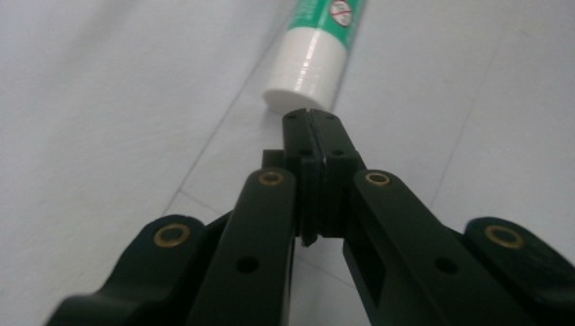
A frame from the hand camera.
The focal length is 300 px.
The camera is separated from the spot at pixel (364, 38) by 13.3 cm.
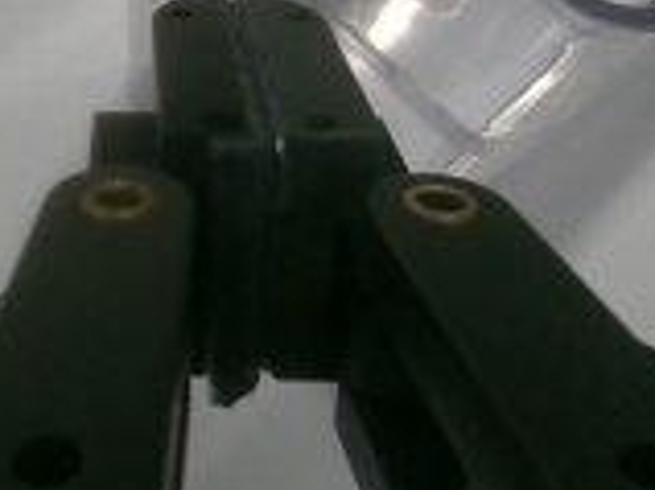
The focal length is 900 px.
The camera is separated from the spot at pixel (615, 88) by 18.5 cm.
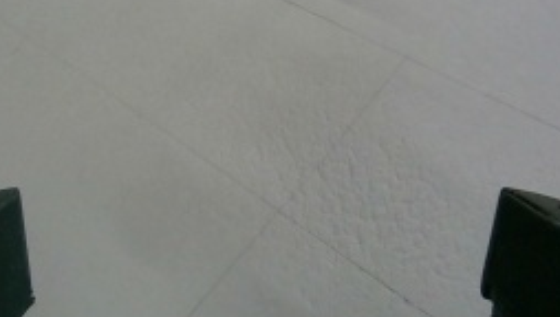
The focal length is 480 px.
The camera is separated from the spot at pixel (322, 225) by 18.4 cm.
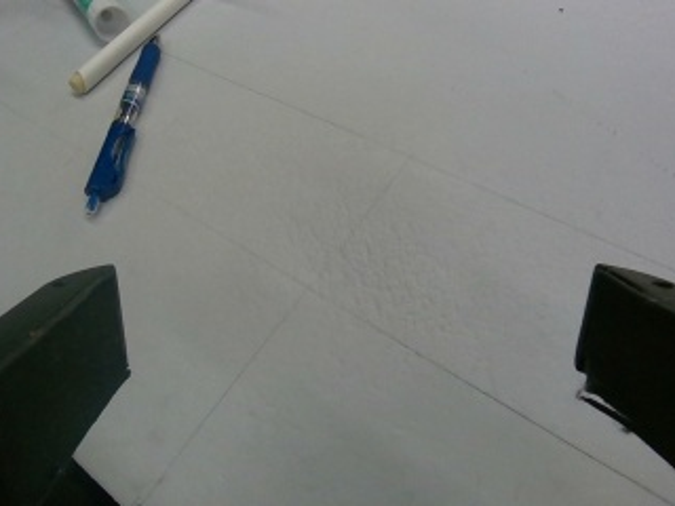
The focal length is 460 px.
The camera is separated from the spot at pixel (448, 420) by 17.5 cm.
